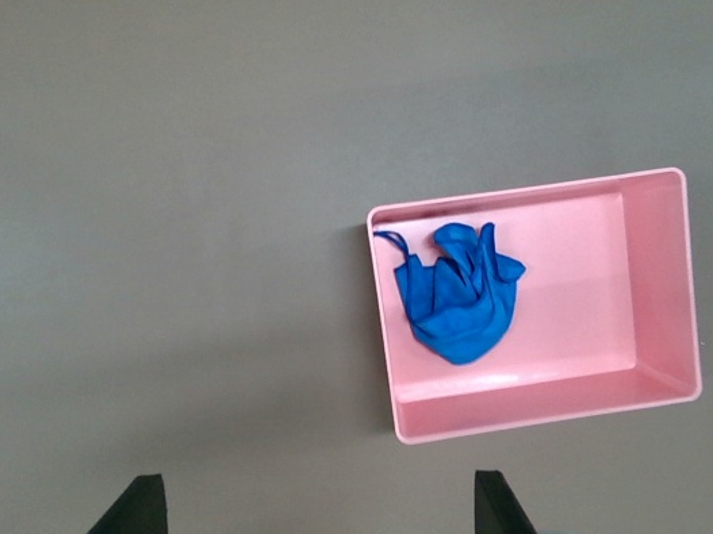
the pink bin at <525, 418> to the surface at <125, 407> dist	0.455 m
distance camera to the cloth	0.596 m
